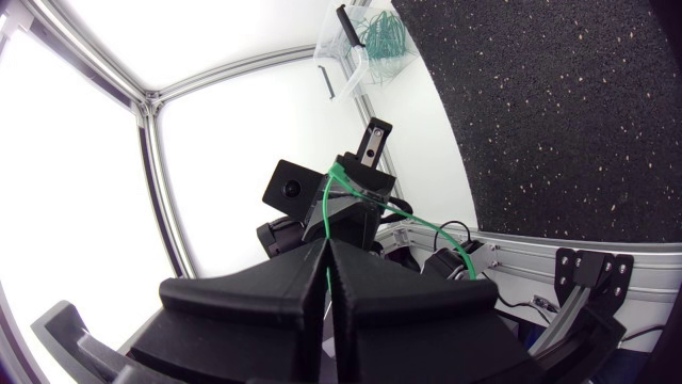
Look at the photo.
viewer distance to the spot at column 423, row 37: 44 cm.
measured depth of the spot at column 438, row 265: 42 cm.
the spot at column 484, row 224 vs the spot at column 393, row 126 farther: The spot at column 393, row 126.
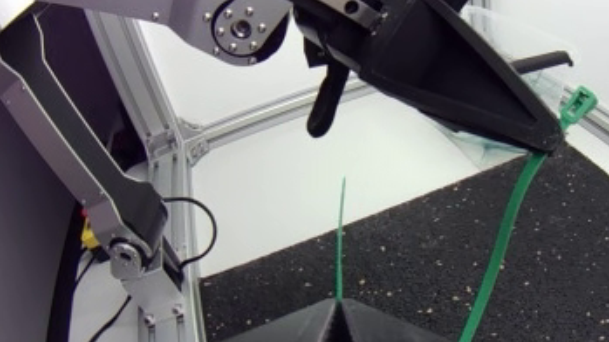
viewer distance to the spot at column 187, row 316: 42 cm.
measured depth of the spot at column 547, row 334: 32 cm.
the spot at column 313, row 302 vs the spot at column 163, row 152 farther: The spot at column 163, row 152.
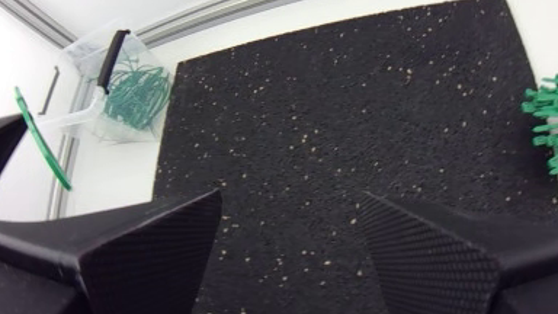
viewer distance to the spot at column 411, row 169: 37 cm.
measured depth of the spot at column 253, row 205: 45 cm.
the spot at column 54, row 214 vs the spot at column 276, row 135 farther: The spot at column 54, row 214.
